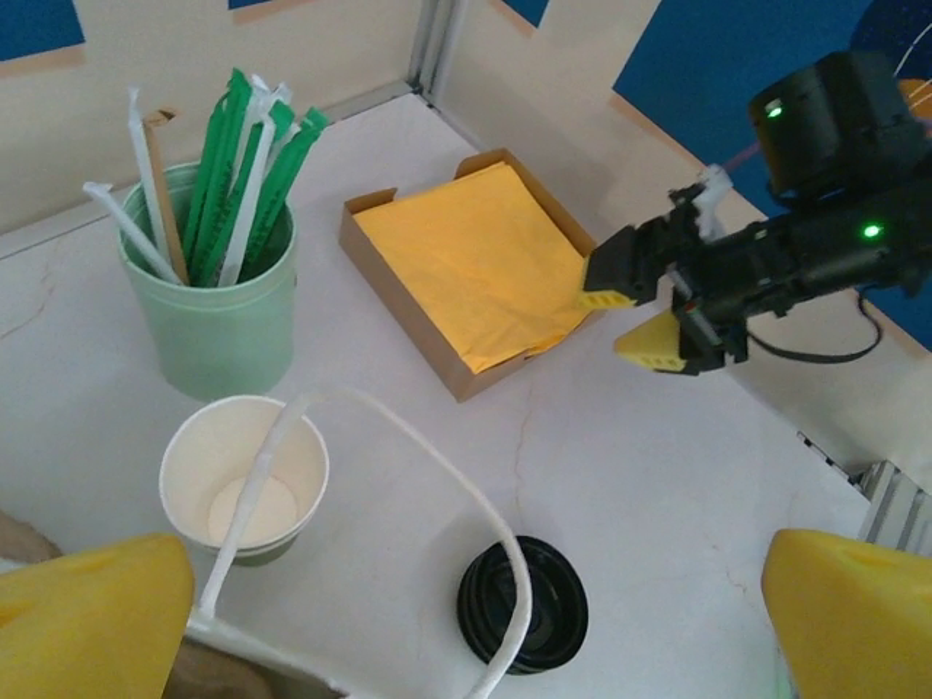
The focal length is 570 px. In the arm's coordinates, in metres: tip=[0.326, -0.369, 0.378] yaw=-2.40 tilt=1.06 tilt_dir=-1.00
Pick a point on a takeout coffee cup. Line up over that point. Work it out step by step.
Takeout coffee cup: pixel (238, 476)
Spot straight below the gripper: (326, 686)
Gap right in the picture ≈ -0.079 m
Gap up in the picture ≈ 0.127 m
Picture right, in the arm's axes = (cos(yaw), sin(yaw)) = (cos(-2.40), sin(-2.40)) = (-0.737, -0.675)
Picture up, in the arm's axes = (-sin(yaw), cos(yaw)) = (0.675, -0.737)
Move = gap right × picture right + gap up × picture up = -0.079 × (-0.737, -0.675) + 0.127 × (0.675, -0.737) = (0.144, -0.040) m
Goal = tip + move = (0.326, -0.369) + (0.144, -0.040) = (0.470, -0.409) m
Distance to move = √(0.144² + (-0.040)²) = 0.149 m
Lined up before the move (within 0.02 m)? 0.149 ≥ 0.02, so no
